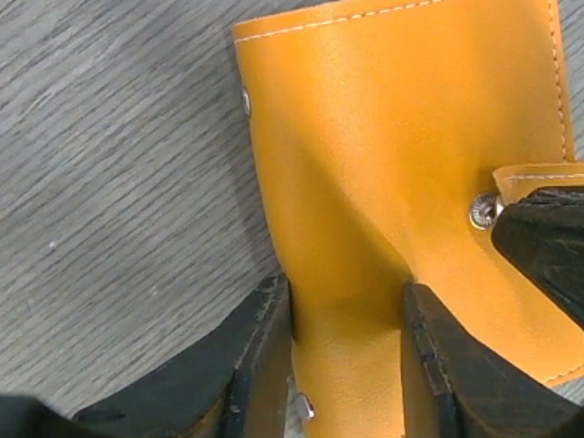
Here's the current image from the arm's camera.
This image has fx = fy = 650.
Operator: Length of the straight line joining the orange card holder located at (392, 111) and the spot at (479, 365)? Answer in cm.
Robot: 6.2cm or so.
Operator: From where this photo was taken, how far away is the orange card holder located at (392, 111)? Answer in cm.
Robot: Roughly 13.6cm.
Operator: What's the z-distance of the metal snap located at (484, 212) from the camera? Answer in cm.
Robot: Roughly 14.5cm.
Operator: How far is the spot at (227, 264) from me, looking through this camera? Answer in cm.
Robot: Roughly 15.2cm from the viewpoint.
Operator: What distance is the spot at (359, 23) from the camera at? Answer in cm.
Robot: Its depth is about 13.0cm.
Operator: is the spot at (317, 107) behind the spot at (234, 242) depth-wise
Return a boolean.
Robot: False
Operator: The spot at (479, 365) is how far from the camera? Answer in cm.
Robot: I'd estimate 9.3cm.
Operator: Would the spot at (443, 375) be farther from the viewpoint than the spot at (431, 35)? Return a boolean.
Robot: False
